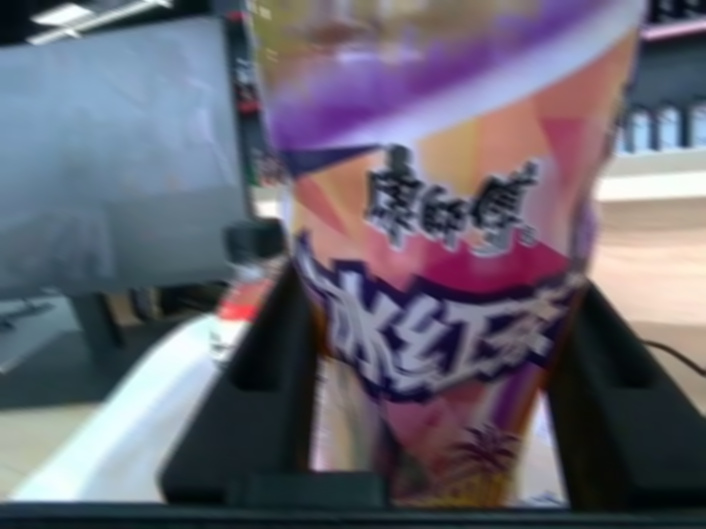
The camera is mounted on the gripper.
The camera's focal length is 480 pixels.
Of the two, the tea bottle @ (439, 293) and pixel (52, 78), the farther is pixel (52, 78).
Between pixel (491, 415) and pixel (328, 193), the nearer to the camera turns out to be pixel (328, 193).
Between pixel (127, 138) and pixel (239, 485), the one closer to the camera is pixel (239, 485).
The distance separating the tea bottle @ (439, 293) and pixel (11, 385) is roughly 71.7 cm.
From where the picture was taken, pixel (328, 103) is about 6.2 cm away.
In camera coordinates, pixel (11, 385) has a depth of 62.5 cm.
